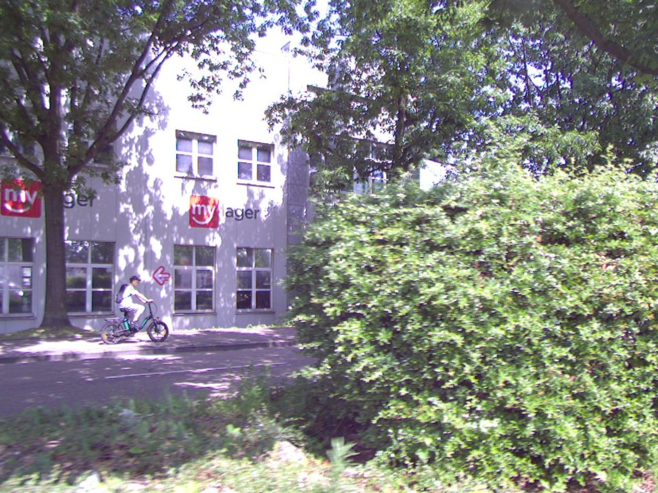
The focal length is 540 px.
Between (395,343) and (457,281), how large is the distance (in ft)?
1.83

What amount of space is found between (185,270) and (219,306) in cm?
227

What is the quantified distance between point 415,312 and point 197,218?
22.2 m

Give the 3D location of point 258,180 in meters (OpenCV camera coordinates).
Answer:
(-3.49, -3.09, 26.35)

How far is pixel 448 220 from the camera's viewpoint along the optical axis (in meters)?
3.71

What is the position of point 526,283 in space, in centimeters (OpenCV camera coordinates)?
(128, 24, 353)

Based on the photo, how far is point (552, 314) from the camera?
11.6ft

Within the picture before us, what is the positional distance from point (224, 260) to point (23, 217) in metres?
8.49

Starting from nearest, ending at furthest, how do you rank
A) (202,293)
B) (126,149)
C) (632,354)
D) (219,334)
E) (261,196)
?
(632,354), (219,334), (126,149), (202,293), (261,196)

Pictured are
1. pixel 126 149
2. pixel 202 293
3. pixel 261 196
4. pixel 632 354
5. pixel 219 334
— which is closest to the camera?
pixel 632 354

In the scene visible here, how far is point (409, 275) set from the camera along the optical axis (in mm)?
3482

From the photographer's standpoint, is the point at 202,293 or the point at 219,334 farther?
the point at 202,293

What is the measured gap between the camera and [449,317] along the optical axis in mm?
3551

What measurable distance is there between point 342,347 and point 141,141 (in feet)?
72.3

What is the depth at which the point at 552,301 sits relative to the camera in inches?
137

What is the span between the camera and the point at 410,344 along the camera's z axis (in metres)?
3.45

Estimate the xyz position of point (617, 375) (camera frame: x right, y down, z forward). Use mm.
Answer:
(1826, 789, 3433)

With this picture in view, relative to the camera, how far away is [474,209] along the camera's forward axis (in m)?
3.85

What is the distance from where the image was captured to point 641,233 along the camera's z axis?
145 inches

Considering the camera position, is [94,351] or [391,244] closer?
[391,244]

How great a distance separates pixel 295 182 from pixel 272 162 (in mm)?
1502

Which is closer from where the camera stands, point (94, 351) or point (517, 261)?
point (517, 261)

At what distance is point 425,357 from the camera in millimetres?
3761
